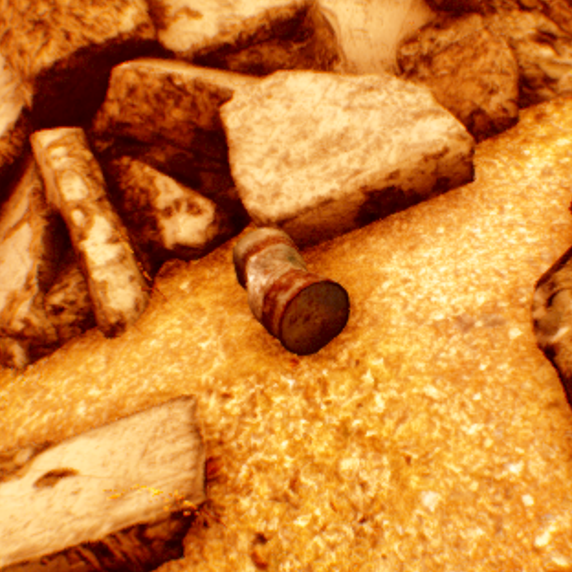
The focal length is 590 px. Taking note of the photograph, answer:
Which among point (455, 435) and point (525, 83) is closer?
point (455, 435)

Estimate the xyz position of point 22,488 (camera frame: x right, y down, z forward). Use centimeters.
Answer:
(-153, 120, 369)

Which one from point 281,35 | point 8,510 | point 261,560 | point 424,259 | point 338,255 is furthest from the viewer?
point 281,35

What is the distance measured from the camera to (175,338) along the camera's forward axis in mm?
4494

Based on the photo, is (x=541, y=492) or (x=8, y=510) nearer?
(x=541, y=492)

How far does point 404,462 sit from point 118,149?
4332 millimetres

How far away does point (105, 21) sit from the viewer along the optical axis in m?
6.03

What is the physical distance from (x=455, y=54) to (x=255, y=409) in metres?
4.11

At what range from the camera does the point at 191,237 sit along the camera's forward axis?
4.97 m

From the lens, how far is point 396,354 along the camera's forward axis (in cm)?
367

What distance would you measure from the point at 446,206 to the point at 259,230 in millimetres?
1539

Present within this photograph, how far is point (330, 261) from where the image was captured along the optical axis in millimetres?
4549

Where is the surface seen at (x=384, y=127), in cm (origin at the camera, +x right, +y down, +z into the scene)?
(80, -126, 459)

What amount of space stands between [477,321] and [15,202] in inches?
188

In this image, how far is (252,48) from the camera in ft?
21.3

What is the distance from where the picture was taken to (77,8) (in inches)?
239

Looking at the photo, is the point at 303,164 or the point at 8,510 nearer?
the point at 8,510

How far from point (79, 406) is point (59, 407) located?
0.21 meters

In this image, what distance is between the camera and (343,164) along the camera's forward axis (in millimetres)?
4505

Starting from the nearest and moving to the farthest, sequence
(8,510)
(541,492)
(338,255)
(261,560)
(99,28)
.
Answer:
1. (541,492)
2. (261,560)
3. (8,510)
4. (338,255)
5. (99,28)

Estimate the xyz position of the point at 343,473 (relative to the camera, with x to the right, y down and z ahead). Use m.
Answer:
(0.34, 1.05, 3.28)

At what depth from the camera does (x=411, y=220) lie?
459cm

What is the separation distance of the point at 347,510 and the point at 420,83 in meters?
4.27
